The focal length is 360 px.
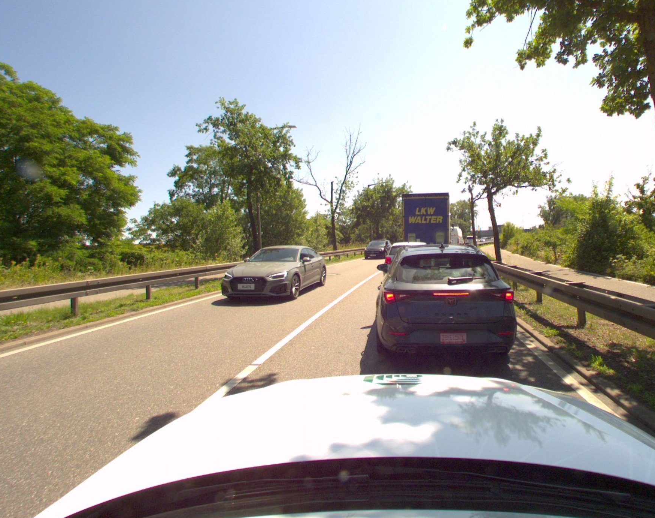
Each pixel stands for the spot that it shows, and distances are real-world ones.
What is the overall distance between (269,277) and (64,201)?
55.7 ft

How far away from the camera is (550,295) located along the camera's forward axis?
556 centimetres

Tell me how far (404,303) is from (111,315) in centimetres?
654

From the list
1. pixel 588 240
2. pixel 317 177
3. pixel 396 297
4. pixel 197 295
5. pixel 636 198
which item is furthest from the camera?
pixel 317 177

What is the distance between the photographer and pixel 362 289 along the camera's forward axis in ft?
37.3

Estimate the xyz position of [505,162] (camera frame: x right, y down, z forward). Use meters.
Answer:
(6.97, -3.69, 13.02)

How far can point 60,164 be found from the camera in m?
21.3

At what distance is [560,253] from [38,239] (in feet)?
83.2

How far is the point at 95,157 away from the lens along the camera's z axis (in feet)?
72.4

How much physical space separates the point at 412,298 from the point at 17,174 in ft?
76.2

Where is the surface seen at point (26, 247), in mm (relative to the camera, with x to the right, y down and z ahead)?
(-13345, -631, 19143)

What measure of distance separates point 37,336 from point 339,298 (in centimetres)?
574

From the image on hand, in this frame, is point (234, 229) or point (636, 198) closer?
point (636, 198)

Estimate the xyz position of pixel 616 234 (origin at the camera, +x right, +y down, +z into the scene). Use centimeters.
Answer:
(993, -78, 1093)

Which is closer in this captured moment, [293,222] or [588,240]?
[588,240]

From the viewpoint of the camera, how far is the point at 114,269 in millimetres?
20767

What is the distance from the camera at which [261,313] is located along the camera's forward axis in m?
8.11

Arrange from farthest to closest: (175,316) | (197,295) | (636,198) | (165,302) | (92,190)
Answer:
(92,190) → (636,198) → (197,295) → (165,302) → (175,316)

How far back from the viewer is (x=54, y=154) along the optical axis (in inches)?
782

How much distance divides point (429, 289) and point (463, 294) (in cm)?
37

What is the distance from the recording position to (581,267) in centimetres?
1245

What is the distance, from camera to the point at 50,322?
7.53m
